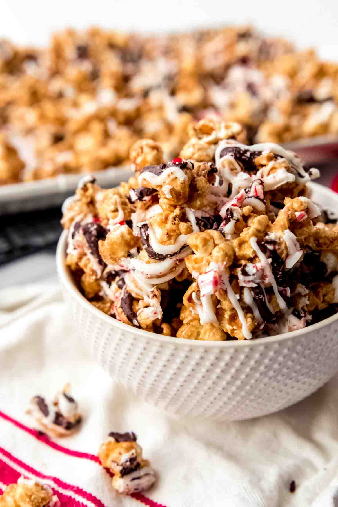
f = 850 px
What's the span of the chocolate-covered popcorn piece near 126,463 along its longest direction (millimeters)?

30 millimeters

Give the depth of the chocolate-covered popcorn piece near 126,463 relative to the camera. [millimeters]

382 millimeters

